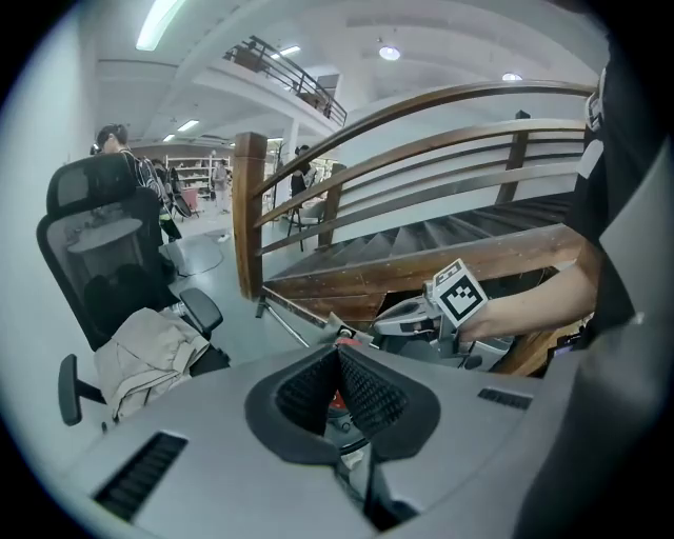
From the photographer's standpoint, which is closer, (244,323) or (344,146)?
(244,323)

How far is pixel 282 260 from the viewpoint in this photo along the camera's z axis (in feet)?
6.964

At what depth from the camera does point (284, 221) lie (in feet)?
11.423

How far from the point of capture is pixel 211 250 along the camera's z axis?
6.411ft

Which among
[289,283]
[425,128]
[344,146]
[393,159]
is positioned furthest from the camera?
[344,146]

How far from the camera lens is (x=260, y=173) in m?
0.916

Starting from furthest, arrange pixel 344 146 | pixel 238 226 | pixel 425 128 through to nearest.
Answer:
pixel 344 146 > pixel 425 128 > pixel 238 226

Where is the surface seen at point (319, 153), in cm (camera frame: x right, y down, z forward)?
(-8.2, -56.3, 68.8)

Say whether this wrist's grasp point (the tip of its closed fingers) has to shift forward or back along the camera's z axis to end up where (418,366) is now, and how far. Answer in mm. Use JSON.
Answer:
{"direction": "back", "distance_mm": 40}

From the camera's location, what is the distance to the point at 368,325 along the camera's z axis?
1.089 meters

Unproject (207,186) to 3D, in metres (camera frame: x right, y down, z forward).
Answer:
(-4.042, -2.532, 3.912)

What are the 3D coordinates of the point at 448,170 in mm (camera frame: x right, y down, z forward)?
(1368, -1188, 1536)

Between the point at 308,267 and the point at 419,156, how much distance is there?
73.81 inches

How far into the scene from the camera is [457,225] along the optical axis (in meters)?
1.240

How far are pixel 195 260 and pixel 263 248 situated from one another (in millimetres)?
1405

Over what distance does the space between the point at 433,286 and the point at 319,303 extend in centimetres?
103.1

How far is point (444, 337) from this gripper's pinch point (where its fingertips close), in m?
0.205

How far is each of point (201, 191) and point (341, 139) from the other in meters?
5.687

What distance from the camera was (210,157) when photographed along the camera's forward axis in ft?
12.409

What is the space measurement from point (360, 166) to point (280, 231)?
9.027 ft

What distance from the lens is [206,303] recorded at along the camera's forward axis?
48.1 cm

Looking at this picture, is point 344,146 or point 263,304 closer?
point 263,304

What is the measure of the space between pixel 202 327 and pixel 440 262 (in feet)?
3.425

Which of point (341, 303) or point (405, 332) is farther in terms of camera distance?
point (341, 303)

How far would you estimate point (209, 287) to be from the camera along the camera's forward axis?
1366 mm

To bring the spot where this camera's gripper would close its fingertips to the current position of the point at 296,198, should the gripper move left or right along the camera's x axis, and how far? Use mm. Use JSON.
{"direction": "left", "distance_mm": 225}

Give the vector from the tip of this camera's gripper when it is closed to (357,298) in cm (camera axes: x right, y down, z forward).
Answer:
(13.3, 15.6, 92.5)
